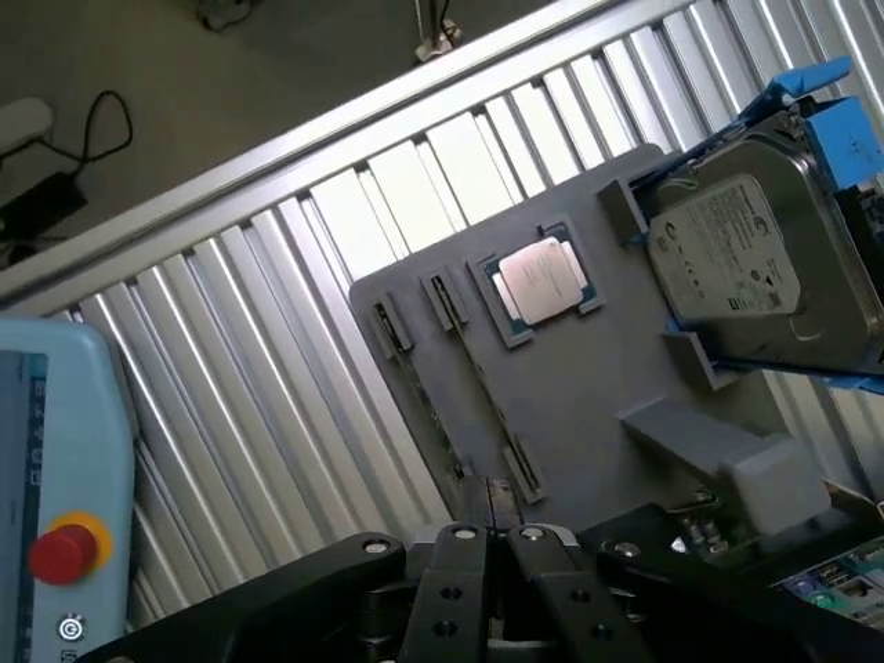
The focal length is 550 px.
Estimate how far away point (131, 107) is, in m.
1.169
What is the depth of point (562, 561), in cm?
9.9
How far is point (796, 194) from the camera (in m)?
0.187
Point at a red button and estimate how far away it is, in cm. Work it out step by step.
Pixel: (62, 555)
Endpoints: (63, 525), (63, 584)
Apparent size = 584 - 525 = 59 px
Physical size ≈ 3.1 cm
Depth = focal length · physical size / apparent size = 550 · 3.1 / 59 = 28.9 cm
